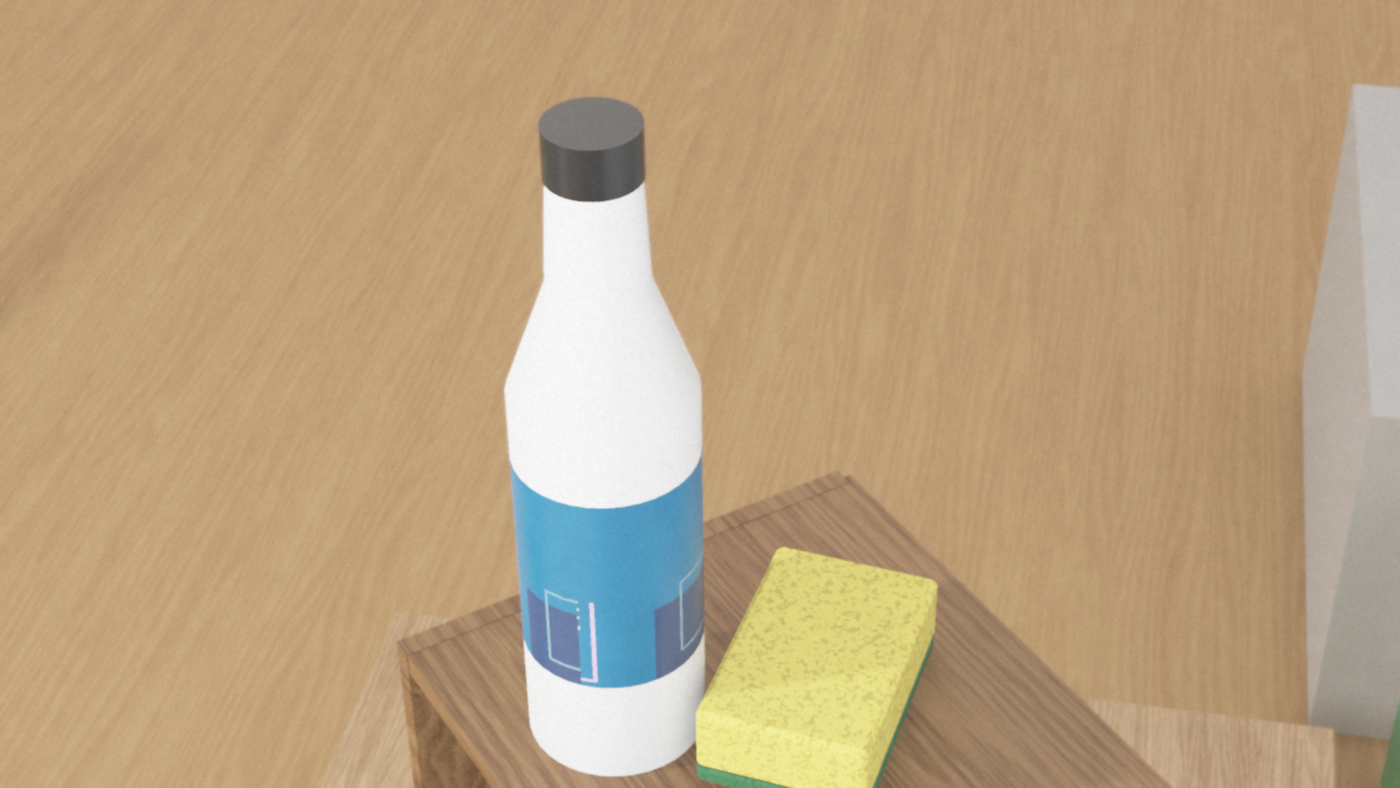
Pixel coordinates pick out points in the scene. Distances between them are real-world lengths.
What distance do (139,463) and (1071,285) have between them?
1360mm

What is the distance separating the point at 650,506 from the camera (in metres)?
0.715

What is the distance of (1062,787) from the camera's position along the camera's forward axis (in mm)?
773

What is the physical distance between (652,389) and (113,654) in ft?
7.523

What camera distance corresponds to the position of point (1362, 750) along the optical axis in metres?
2.706

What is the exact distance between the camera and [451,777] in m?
0.872

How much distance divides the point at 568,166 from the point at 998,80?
133.08 inches

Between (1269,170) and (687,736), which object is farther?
(1269,170)

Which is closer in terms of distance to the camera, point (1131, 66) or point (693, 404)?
point (693, 404)

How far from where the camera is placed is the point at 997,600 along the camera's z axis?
2.918 meters

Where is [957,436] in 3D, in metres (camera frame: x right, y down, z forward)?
(0.348, 0.057, 3.184)

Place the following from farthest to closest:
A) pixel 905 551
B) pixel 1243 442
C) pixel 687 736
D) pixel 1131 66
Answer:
1. pixel 1131 66
2. pixel 1243 442
3. pixel 905 551
4. pixel 687 736

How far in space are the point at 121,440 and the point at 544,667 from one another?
100.12 inches

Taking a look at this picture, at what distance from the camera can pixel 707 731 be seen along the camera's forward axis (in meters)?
0.762

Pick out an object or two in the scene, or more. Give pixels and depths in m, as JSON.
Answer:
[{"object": "sponge", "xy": [816, 676], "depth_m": 0.772}]

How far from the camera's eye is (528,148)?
380.1 cm

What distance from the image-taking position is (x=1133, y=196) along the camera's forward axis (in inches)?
144.28

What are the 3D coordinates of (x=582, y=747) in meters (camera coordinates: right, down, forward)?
(-0.039, 0.116, 0.774)
